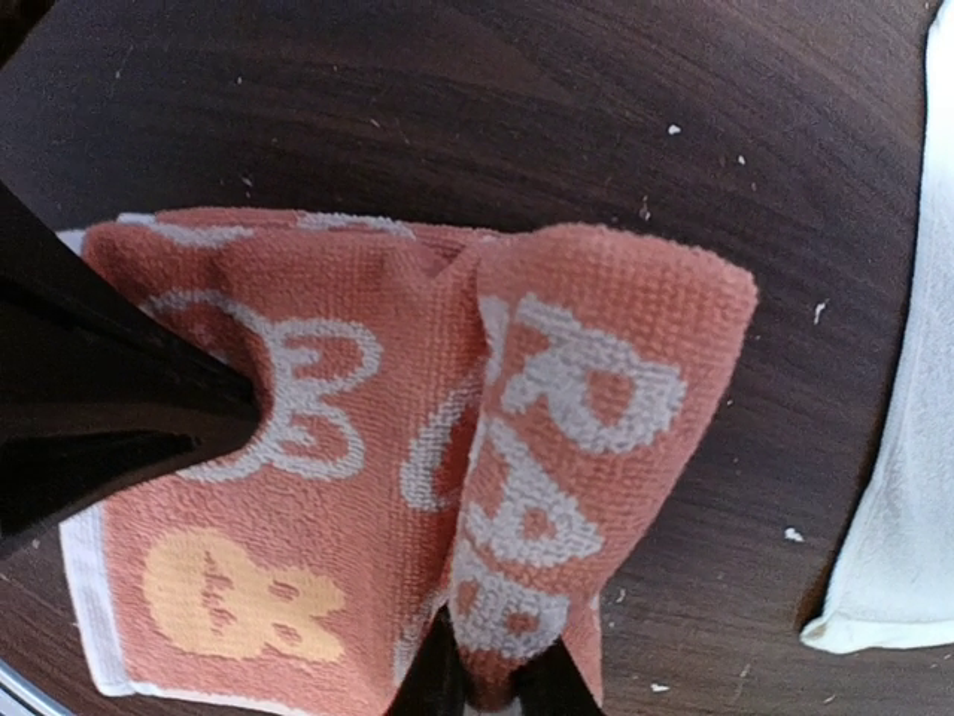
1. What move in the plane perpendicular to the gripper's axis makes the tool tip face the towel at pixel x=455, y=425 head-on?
left: 0.7 cm / up: 3.7 cm
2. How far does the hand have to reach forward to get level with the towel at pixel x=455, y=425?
1.9 cm
